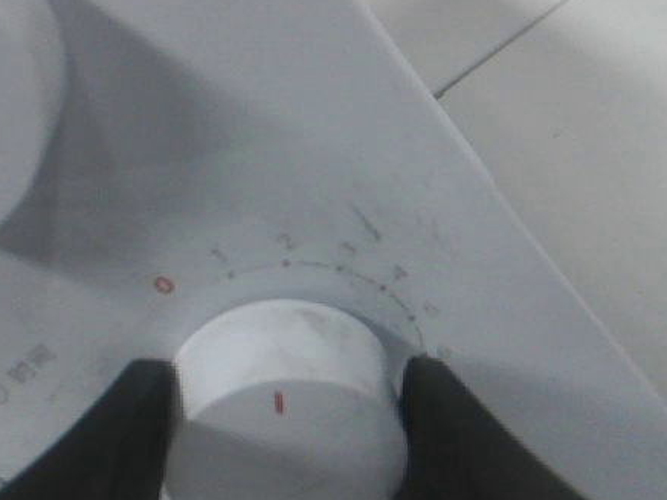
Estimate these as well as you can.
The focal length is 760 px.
| real distance the surface at (298, 223) to the surface at (649, 333) | 14.4 centimeters |
| straight-line distance the surface at (484, 2) to the surface at (585, 249) | 19.5 centimeters |
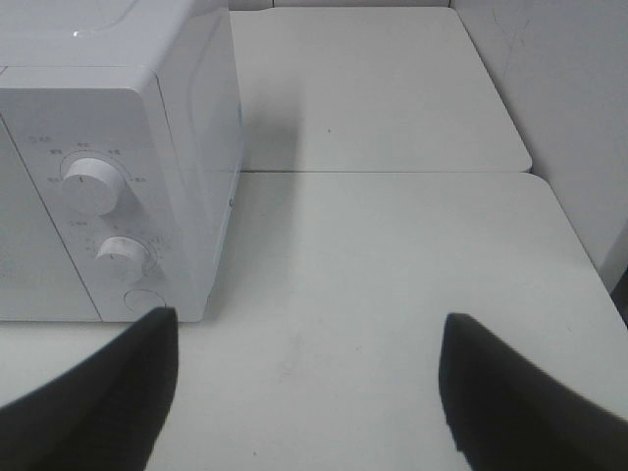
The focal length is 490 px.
| real distance the surface at (327, 43) to the surface at (331, 19) | 11.6 centimeters |
| straight-line distance the surface at (230, 102) to the surface at (261, 363) | 29.6 centimeters |
